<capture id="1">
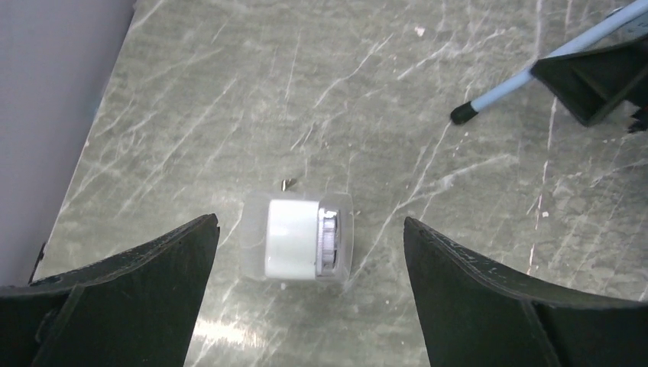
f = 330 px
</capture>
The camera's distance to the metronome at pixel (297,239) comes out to 15 centimetres.
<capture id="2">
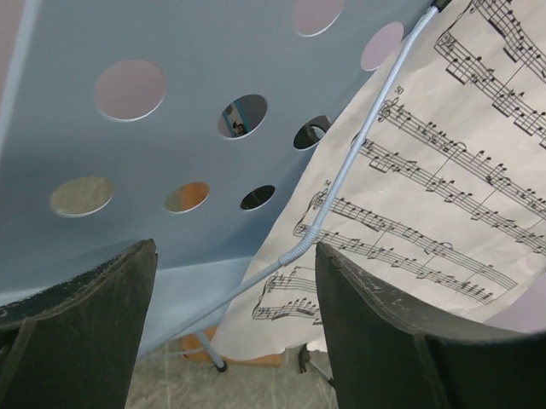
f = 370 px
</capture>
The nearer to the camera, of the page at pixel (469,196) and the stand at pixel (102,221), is the stand.
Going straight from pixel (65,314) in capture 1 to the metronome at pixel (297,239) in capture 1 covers 10 centimetres.
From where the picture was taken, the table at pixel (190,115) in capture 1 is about 36 centimetres away.
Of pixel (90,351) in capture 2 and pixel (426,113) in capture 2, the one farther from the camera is pixel (426,113) in capture 2.
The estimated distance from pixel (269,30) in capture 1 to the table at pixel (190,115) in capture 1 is 13 centimetres.
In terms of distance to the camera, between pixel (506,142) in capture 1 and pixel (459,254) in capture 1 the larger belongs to pixel (506,142) in capture 1.
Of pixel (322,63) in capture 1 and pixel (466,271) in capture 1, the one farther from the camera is pixel (322,63) in capture 1.
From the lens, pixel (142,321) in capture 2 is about 13 centimetres away.
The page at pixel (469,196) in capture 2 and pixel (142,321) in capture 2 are 18 centimetres apart.
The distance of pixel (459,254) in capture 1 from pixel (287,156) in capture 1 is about 28 centimetres.
